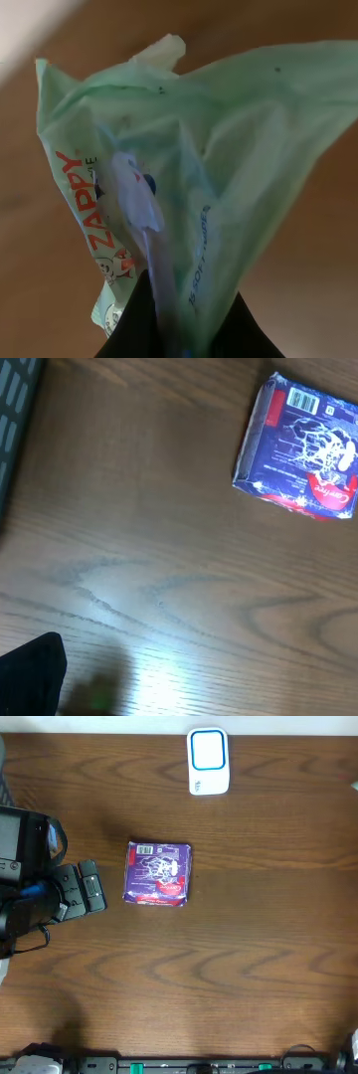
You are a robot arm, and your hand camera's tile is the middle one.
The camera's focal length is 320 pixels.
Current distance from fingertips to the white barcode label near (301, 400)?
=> ~30.2 cm
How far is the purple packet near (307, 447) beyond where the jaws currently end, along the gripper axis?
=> ~26.5 cm
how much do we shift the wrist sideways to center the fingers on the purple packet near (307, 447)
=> right 9.1 cm
